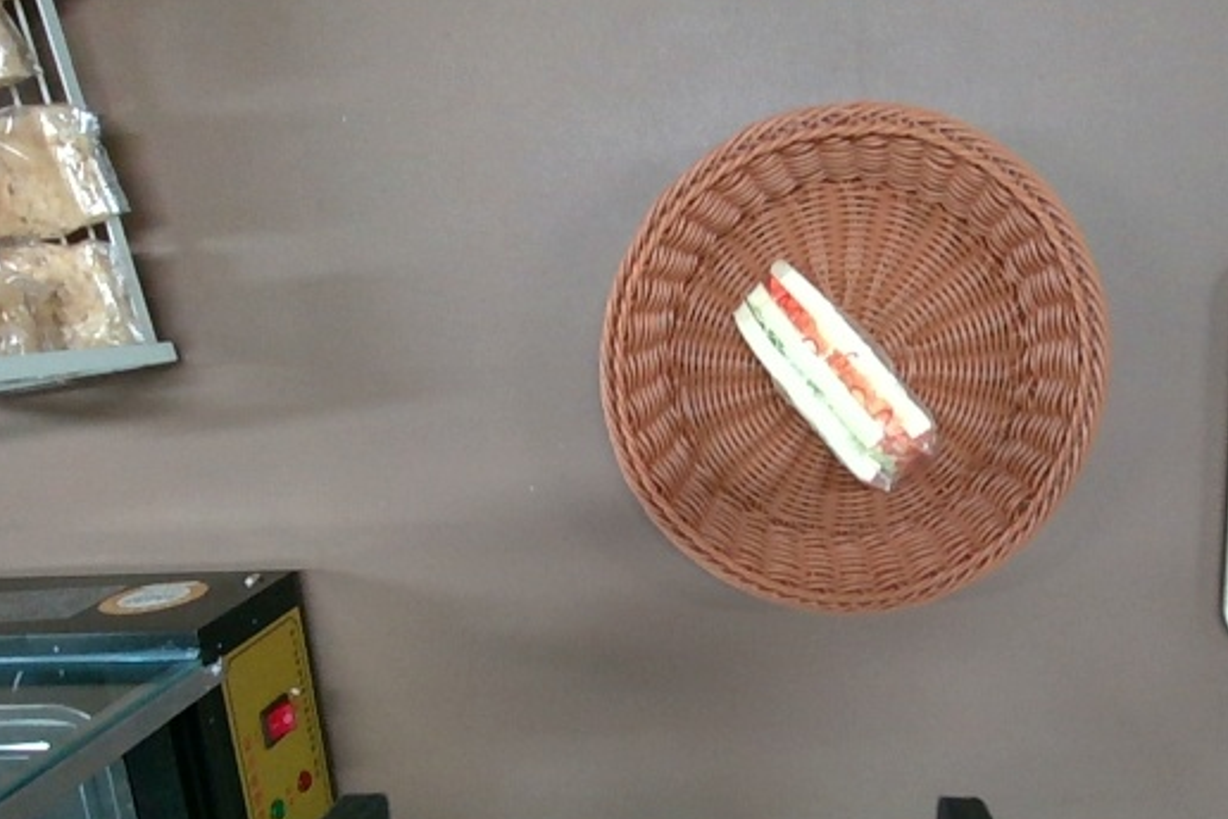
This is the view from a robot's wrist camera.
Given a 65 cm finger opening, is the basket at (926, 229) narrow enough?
Yes.

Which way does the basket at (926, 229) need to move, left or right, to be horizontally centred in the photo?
left

